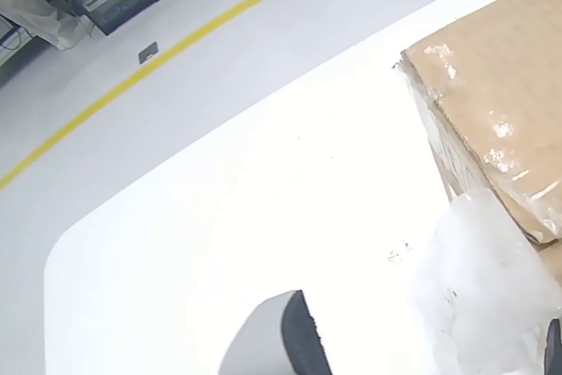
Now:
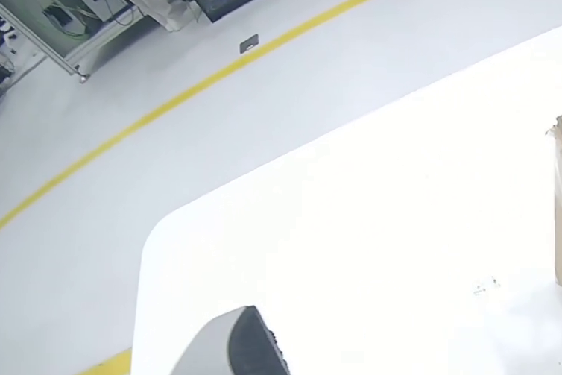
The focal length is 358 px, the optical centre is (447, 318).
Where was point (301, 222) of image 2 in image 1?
[206, 216]
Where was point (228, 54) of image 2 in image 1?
[127, 66]
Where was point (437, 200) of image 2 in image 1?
[342, 175]
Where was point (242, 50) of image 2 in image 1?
[141, 60]
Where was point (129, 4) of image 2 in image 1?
[15, 26]
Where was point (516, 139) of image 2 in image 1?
[413, 107]
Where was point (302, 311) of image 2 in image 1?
[217, 304]
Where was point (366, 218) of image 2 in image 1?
[272, 202]
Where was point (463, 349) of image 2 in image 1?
[383, 314]
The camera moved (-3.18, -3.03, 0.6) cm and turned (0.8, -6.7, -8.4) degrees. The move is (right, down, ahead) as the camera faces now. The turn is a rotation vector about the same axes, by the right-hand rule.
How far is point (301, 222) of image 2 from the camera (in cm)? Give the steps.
Same point in image 1: (206, 216)
Lens distortion: too large to triangulate
Depth: about 39.4 cm
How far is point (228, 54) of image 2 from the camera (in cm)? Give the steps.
Same point in image 1: (127, 66)
Lens distortion: too large to triangulate
Depth: about 173.4 cm
